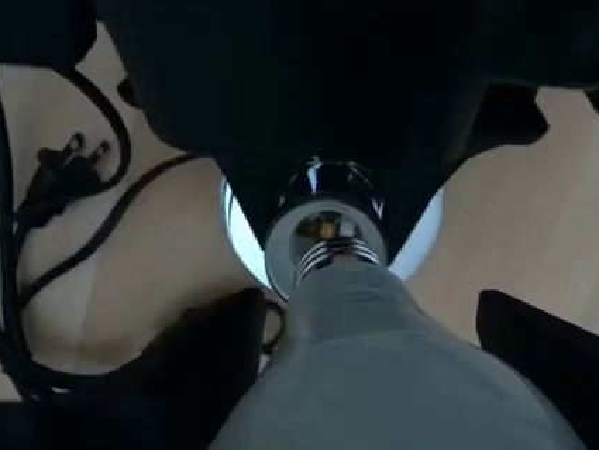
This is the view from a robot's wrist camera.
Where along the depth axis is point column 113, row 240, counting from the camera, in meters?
Roughly 0.215 m.
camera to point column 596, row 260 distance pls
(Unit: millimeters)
About 242 mm from the camera.
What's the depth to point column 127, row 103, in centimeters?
The depth is 19.9 cm.
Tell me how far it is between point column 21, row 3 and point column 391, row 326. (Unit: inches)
My estimate is 4.0 in.
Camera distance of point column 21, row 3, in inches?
Maybe 3.9 in.
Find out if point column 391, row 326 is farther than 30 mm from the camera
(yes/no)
Yes.
